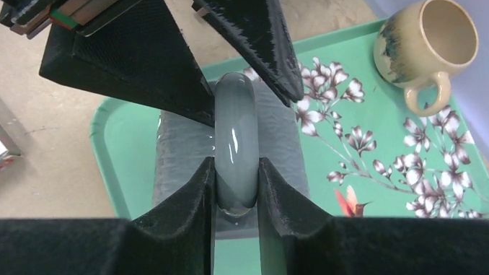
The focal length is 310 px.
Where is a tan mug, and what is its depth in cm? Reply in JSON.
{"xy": [412, 42], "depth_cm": 33.9}
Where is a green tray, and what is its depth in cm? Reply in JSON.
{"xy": [391, 158], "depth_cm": 39.4}
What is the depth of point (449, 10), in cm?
35.9
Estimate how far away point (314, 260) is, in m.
0.042
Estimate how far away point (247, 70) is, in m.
0.365
